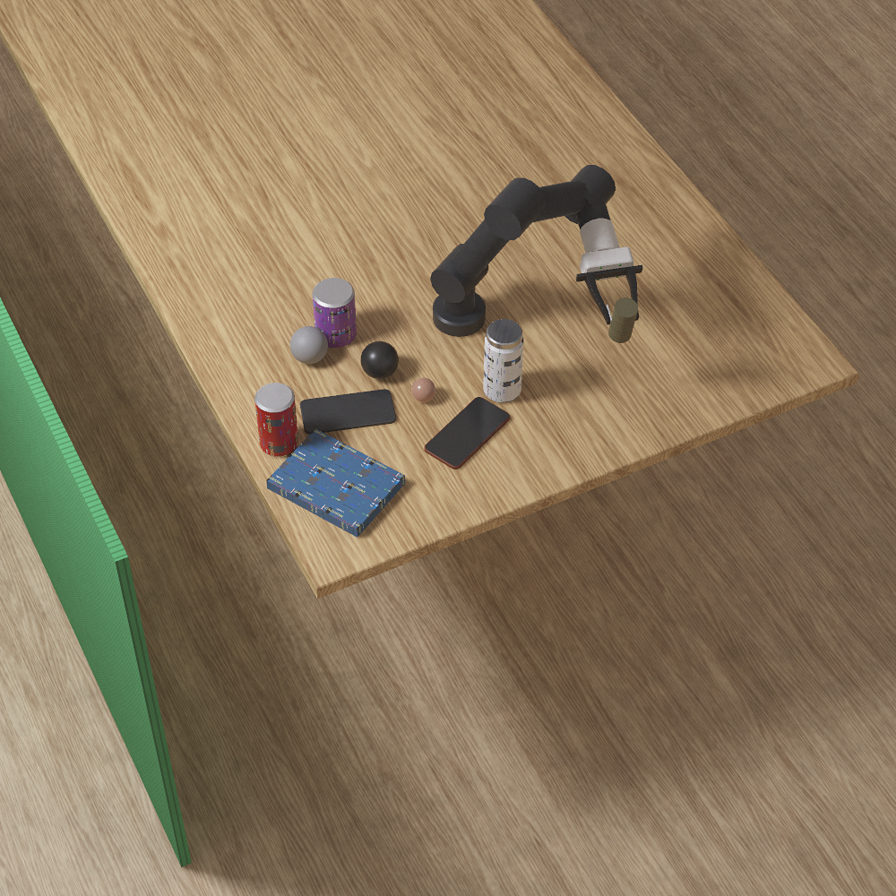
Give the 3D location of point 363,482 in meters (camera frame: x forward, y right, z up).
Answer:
(3.135, -0.141, -0.057)

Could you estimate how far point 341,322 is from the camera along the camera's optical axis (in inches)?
130.40

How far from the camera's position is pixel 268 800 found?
11.532ft

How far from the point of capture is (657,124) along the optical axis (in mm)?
4769

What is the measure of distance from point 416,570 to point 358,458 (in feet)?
2.409

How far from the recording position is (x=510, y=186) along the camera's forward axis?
122.82 inches

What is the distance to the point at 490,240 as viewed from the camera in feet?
10.418

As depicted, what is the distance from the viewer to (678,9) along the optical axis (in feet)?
16.650

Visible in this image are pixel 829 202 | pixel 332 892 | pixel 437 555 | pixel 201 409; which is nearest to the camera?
pixel 332 892

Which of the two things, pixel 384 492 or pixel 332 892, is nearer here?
pixel 384 492

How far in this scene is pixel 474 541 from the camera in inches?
153.89

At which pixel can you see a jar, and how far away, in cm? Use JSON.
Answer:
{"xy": [503, 360], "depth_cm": 319.3}

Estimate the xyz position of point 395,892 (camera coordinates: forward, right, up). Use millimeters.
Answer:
(3395, -94, -799)

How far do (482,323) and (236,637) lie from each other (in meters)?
0.849

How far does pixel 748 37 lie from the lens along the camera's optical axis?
4999 mm

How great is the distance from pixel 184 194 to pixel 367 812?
48.05 inches

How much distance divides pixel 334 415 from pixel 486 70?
0.987 meters

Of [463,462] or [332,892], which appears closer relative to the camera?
[463,462]
